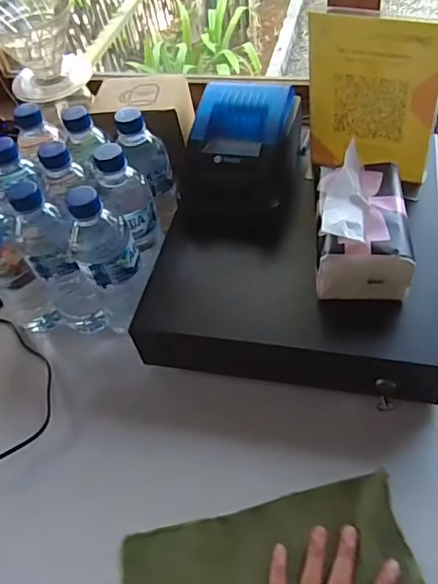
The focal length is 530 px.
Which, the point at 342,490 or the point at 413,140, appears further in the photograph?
the point at 413,140

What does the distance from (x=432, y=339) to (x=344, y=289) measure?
3.89 inches

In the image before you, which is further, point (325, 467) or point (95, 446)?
point (95, 446)

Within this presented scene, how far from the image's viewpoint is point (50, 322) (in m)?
0.711

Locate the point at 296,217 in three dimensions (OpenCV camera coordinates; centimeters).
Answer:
(9.7, -9.4, 65.0)

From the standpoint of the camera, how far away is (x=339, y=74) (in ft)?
1.862

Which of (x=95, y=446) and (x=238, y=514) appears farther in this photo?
(x=95, y=446)

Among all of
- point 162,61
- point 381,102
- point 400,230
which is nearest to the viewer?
point 400,230

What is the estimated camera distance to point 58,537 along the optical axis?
551 mm

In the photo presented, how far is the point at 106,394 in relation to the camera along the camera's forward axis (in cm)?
63.2

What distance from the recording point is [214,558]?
1.678ft

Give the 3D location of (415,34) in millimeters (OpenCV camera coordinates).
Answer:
(195, -256, 492)

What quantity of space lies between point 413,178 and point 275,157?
0.587ft

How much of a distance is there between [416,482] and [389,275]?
0.762 feet

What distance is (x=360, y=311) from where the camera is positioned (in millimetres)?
562

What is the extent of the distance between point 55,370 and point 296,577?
0.356m

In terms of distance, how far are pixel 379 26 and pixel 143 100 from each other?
30.3 cm

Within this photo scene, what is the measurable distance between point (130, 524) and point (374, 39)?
1.799 ft

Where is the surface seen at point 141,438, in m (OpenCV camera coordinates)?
(-0.082, 0.155, 0.589)

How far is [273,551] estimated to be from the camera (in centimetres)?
51.1

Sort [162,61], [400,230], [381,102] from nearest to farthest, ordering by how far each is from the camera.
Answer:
[400,230] < [381,102] < [162,61]

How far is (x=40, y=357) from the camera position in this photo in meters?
0.681

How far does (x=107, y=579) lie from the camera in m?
0.523
